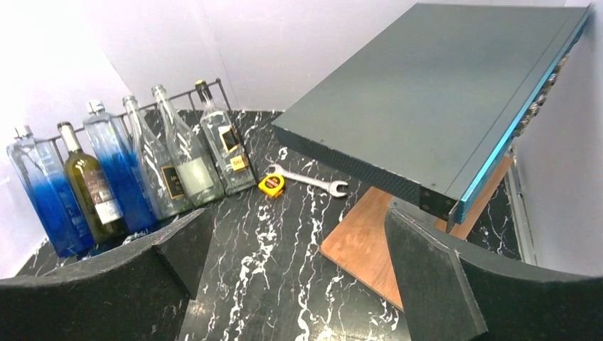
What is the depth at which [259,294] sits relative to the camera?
60.7 cm

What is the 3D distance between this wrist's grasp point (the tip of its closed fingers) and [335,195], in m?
0.58

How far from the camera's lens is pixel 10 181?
2.520ft

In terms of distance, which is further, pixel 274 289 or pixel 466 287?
pixel 274 289

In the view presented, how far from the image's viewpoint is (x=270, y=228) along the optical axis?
701mm

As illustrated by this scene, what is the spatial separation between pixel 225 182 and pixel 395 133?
529mm

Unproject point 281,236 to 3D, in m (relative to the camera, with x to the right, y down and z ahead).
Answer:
(-0.046, 0.140, 0.682)

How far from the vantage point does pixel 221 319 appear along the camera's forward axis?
0.59 metres

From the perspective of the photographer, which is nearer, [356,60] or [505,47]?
[505,47]

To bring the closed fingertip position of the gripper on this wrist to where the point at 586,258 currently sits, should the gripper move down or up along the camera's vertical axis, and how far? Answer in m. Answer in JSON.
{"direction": "down", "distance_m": 0.100}

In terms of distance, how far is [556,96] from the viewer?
1.736 ft

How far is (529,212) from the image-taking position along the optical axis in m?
0.61

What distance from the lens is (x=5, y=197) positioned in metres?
0.76

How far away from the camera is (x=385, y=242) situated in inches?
24.32

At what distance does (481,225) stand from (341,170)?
382 mm

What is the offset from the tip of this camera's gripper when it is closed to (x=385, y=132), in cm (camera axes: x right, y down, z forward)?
(10.8, -7.1, 24.3)

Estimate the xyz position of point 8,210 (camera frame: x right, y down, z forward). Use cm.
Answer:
(-73.9, 9.3, 76.9)

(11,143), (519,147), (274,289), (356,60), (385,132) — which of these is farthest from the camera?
(11,143)

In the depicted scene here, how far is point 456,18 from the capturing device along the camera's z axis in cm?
54.9

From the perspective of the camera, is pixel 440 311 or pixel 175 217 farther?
pixel 175 217

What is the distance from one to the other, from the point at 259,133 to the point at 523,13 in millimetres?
664

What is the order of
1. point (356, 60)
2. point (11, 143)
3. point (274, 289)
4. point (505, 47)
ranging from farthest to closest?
1. point (11, 143)
2. point (274, 289)
3. point (356, 60)
4. point (505, 47)

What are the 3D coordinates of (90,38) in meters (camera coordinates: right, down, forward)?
(-0.640, -0.409, 0.922)

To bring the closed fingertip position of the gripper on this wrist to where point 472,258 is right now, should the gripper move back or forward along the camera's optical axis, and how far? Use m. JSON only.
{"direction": "back", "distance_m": 0.067}

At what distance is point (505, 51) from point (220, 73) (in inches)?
28.78

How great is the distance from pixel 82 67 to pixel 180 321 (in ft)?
3.52
